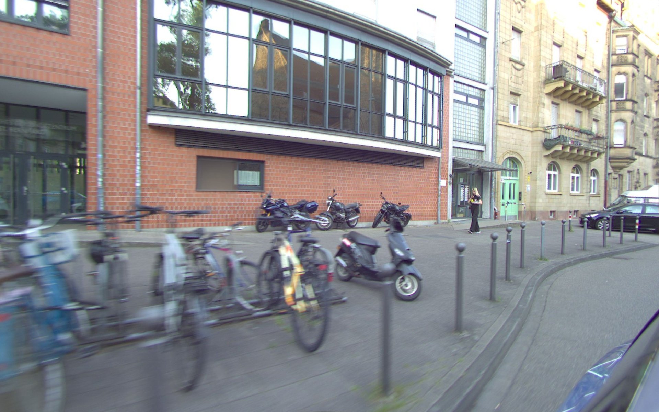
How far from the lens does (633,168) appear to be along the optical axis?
96.9ft

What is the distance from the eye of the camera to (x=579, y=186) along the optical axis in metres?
23.9

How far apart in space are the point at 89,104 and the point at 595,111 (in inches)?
1179

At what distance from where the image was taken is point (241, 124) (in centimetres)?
1043

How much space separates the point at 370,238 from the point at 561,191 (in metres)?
22.0

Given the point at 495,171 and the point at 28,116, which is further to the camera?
the point at 495,171

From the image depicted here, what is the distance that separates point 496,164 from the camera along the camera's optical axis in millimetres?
16554

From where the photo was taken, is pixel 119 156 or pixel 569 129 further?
pixel 569 129

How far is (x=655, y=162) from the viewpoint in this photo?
32.4m

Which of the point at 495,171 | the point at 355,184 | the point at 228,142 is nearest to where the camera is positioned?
the point at 228,142

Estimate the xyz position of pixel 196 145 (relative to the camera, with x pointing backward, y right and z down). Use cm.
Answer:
(-1042, -392, -165)

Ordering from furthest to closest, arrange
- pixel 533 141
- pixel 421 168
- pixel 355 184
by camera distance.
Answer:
pixel 533 141 → pixel 421 168 → pixel 355 184

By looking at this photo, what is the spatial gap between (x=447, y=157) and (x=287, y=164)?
339 inches

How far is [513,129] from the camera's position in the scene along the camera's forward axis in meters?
19.6

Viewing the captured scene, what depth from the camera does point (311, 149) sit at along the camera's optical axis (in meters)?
12.6

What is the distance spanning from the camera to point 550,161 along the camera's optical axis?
69.0ft

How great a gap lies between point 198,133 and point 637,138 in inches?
1322

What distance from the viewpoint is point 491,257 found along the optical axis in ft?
26.7

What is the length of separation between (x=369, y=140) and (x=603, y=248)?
26.4 feet

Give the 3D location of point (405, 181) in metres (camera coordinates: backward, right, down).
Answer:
(-15.21, 3.57, -0.89)

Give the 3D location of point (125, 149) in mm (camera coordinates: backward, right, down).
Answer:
(-9459, -5546, -1410)

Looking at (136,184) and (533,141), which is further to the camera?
(533,141)

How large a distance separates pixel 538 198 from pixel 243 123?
1858 centimetres
